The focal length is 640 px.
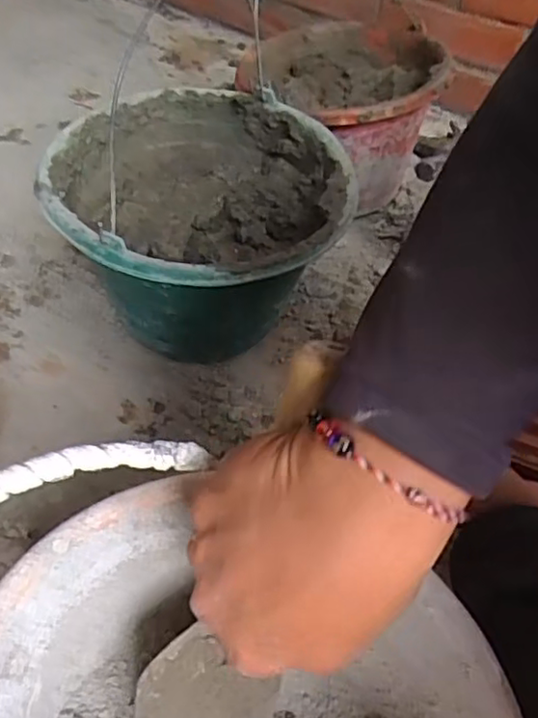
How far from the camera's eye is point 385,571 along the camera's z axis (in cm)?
20.6

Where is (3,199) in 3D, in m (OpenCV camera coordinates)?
(-0.342, -0.204, 0.801)

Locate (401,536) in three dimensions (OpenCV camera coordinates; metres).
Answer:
(0.041, 0.056, 0.203)

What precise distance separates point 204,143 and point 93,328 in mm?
226

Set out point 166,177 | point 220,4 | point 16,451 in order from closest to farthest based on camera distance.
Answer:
point 16,451, point 166,177, point 220,4

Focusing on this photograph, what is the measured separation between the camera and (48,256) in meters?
0.734

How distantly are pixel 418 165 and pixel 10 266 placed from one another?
0.554m

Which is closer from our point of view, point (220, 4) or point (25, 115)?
point (25, 115)

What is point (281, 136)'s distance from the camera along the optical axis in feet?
2.065

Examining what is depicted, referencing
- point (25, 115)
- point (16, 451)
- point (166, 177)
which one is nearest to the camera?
point (16, 451)

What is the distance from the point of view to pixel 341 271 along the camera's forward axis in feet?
2.473

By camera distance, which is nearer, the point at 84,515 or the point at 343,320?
the point at 84,515

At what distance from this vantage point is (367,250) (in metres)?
0.786

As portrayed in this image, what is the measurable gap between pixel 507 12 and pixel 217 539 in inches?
38.00

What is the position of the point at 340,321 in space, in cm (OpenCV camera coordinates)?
(7.5, -4.0, 68.8)

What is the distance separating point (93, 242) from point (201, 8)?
38.13 inches

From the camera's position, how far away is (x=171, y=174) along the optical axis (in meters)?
0.637

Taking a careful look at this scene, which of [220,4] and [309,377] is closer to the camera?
[309,377]

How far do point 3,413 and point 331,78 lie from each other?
55.5cm

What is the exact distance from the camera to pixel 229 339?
1.971ft

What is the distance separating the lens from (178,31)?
46.93 inches

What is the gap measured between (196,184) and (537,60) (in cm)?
44.9

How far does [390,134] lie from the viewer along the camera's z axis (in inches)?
28.15
